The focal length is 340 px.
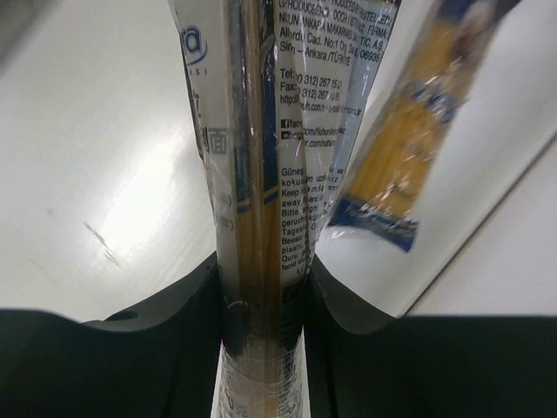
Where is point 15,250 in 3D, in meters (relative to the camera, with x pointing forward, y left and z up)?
(0.277, 0.215, -0.031)

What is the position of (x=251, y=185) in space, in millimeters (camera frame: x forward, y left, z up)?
(93, 7, 7)

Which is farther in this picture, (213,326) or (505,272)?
(505,272)

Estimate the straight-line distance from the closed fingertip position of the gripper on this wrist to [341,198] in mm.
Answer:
166

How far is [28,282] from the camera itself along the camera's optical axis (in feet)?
0.933

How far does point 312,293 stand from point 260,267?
0.059 ft

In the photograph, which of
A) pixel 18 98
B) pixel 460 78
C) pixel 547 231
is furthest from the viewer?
pixel 547 231

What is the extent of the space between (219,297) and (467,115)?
12.49 inches

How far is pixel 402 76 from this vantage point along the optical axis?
0.972 feet

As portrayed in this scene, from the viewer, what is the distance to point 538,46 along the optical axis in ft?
1.050

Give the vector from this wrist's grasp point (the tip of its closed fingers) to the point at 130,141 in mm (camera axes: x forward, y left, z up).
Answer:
(124, 113, 73)

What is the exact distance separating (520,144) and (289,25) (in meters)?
0.356

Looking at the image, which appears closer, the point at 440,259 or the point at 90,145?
the point at 90,145

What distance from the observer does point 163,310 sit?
0.251 ft

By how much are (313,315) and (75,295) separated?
0.955 ft

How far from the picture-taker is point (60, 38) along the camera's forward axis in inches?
9.78

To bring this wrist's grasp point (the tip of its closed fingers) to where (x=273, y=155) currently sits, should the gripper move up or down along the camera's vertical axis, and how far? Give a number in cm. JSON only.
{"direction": "up", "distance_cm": 3.2}

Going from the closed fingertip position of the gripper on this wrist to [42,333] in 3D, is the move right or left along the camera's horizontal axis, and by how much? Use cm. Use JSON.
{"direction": "left", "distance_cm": 1.7}

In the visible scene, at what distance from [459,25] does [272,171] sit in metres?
0.265

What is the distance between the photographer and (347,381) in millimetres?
54

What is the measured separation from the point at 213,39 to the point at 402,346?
3.14 inches

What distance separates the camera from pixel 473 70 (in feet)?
0.919

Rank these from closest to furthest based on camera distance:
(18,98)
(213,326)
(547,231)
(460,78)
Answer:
(213,326) < (18,98) < (460,78) < (547,231)

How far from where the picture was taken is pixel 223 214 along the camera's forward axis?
99mm

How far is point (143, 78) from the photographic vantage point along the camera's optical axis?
265mm

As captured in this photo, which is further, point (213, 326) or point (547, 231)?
point (547, 231)

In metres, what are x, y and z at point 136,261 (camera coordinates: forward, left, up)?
(0.298, 0.124, -0.043)
